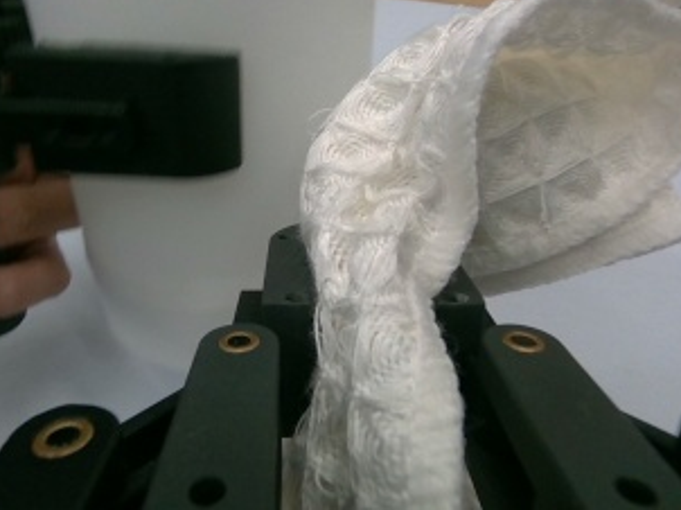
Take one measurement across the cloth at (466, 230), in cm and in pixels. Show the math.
Physical size ≈ 9.8 cm
Edges: (298, 438), (654, 0)
Apparent size = √((654 − 298)² + (438 − 0)²) = 564 px
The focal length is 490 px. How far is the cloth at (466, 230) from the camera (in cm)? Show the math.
Depth = focal length × physical size ÷ apparent size = 490 × 9.8 ÷ 564 = 8.5 cm
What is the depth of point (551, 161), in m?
0.118
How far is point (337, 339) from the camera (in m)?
0.074
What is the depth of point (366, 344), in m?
0.067
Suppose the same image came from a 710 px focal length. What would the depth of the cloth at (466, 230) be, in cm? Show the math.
Depth = focal length × physical size ÷ apparent size = 710 × 9.8 ÷ 564 = 12.3 cm
